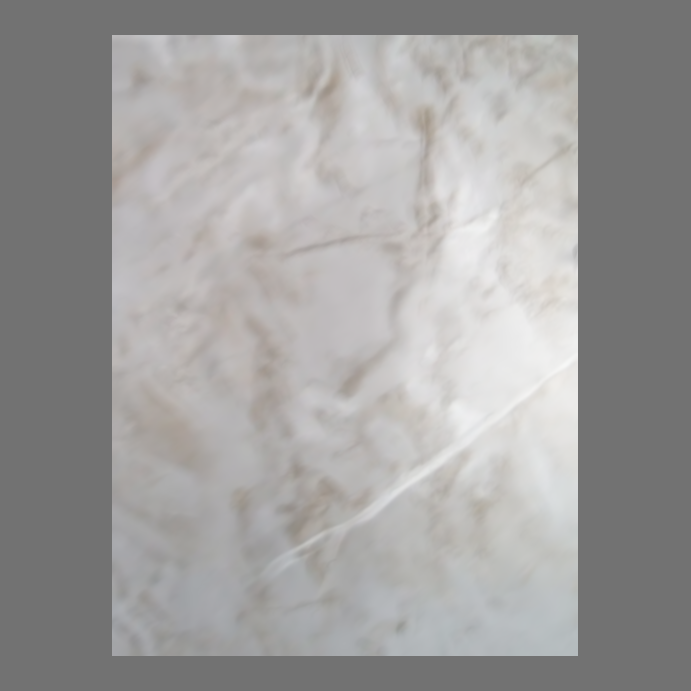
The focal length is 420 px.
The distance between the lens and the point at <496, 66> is 23.1 centimeters.
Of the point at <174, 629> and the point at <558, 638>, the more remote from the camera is the point at <174, 629>.
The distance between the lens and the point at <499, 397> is 22.8 centimeters.
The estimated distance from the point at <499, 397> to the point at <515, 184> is 12.4 centimeters.
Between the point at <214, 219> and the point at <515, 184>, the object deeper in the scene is the point at <214, 219>.
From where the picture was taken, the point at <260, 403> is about 26.1 centimeters away.
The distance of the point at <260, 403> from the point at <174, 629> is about 13.1 centimeters.
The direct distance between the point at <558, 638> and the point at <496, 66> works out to 32.3 centimeters.
